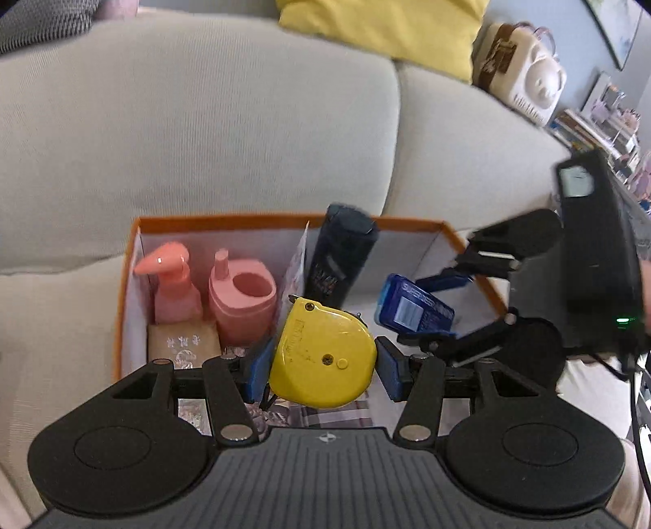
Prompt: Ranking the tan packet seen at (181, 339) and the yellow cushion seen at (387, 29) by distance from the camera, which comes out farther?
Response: yellow cushion

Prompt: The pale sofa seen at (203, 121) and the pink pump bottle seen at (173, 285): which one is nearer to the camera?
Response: pink pump bottle

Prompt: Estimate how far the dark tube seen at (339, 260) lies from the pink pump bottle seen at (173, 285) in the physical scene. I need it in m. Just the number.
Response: 0.123

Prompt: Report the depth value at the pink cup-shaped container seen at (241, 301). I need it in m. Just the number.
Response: 0.215

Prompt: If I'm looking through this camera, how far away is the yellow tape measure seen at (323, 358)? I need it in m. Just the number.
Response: 0.125

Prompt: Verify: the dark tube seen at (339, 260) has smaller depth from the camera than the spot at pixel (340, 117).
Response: Yes

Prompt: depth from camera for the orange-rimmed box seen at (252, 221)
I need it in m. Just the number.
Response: 0.231

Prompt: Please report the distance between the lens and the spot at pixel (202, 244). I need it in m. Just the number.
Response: 0.223

